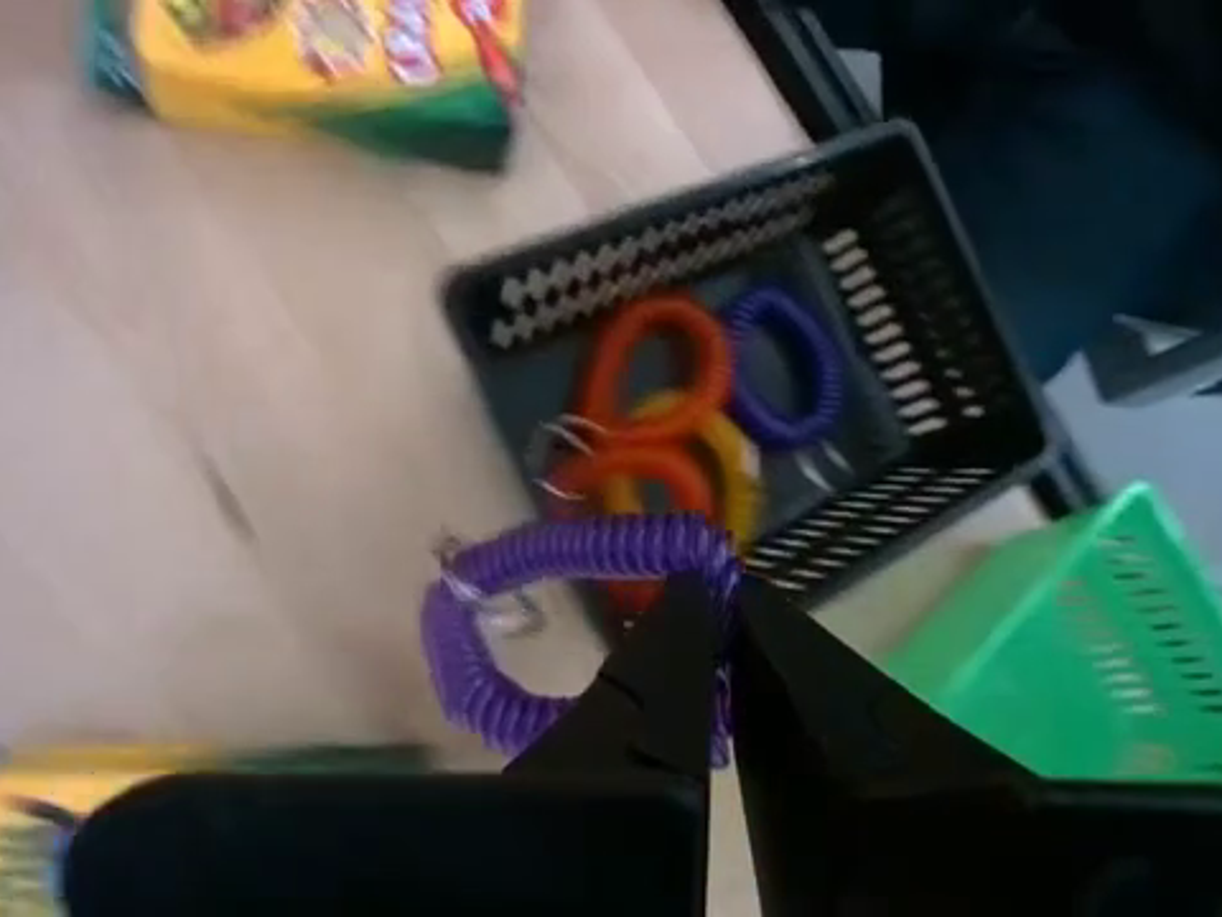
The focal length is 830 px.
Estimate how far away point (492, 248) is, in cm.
24.6
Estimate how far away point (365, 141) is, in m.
0.227
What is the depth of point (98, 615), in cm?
19.4
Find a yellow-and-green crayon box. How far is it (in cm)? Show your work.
Pixel: (388, 75)
Opposite edges: (98, 85), (518, 85)
Size in the image = 518 - 98 = 420 px
Actual size ≈ 10.5 cm
Distance from the camera = focal length × actual size / size in the image = 830 × 10.5 / 420 = 20.8 cm
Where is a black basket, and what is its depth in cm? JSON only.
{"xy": [831, 225], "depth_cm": 26.3}
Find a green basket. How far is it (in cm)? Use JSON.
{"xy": [1085, 658], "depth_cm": 27.6}
